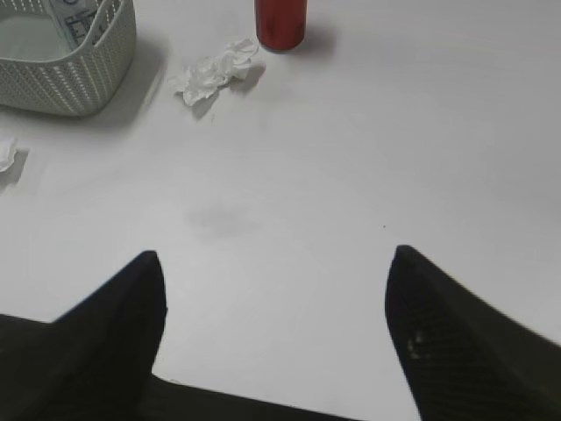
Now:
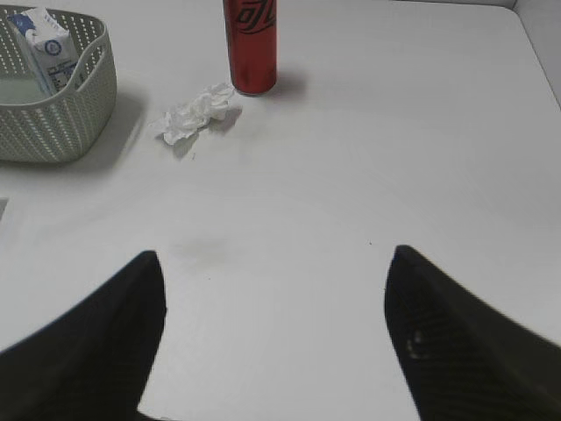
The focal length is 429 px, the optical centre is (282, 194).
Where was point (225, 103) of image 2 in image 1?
[248, 61]
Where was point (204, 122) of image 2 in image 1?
[225, 81]
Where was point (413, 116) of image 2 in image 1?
[446, 87]
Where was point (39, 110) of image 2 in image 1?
[56, 67]
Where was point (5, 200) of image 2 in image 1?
[26, 151]
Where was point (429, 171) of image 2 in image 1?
[455, 152]
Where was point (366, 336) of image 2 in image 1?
[369, 320]
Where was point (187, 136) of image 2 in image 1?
[206, 96]
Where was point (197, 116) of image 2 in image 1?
[218, 74]
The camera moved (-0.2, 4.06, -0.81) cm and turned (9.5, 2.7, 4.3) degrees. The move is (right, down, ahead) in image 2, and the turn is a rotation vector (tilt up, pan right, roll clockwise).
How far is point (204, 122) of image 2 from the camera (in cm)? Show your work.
Match in image 1: (225, 81)
Lens distortion: small
Corrected for the turn = (225, 81) rotated by (-9.5, -2.7, -4.3) degrees = (201, 159)
Shift in y = 159 - 122 = 37 px
Pixels from centre = 159 - 194 = -35 px
Depth = (focal length * move down - pixels from centre * move ahead) / shift = (429 * 4.06 - (-35) * (-0.81)) / 37 = (1741.74 - 28.35) / 37 = 1713.39 / 37 = 46.3 cm
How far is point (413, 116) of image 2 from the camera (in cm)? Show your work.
Match in image 1: (446, 87)
Lens distortion: small
Corrected for the turn = (446, 87) rotated by (-9.5, -2.7, -4.3) degrees = (413, 151)
Shift in y = 151 - 116 = 35 px
Pixels from centre = 151 - 194 = -43 px
Depth = (focal length * move down - pixels from centre * move ahead) / shift = (429 * 4.06 - (-43) * (-0.81)) / 35 = (1741.74 - 34.83) / 35 = 1706.91 / 35 = 48.8 cm
